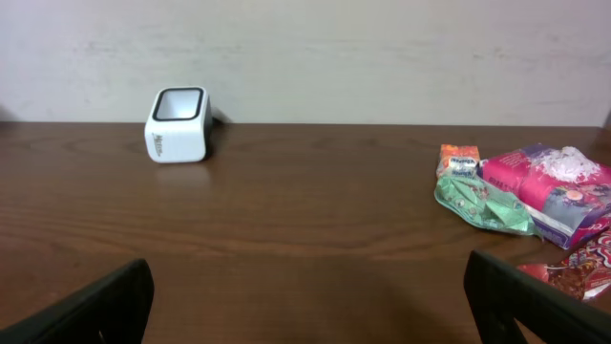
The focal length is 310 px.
(1) Where along the depth axis is the packets at [553, 195], counting from the camera (centimetres)?
Solution: 32.4
(2) The spot at [60, 64] — depth (centimetres)?
Solution: 58.3
(3) Looking at this photo, what's the depth of the spot at [86, 162] (centimetres)?
Solution: 49.4
(4) Quick sanity check: the spot at [310, 216] more than 20 cm out from the camera?
Solution: Yep
